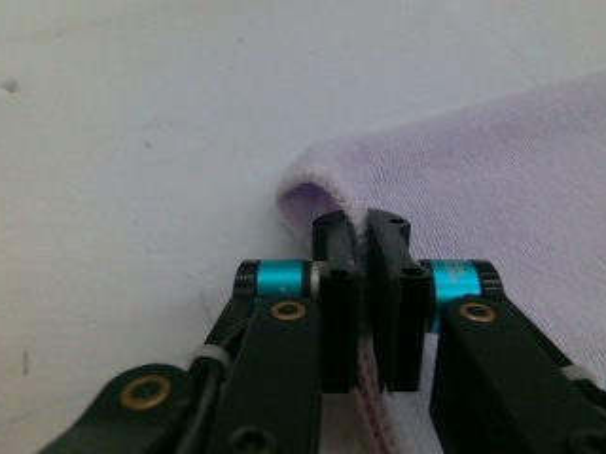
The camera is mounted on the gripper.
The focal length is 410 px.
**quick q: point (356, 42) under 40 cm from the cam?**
yes

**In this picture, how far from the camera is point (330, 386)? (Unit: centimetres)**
7.7 cm

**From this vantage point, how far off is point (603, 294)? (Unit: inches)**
3.8 in

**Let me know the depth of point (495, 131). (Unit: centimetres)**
13.2 cm

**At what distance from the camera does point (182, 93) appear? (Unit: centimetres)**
14.9 cm

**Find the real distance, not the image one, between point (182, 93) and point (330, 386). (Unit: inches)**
4.6 in

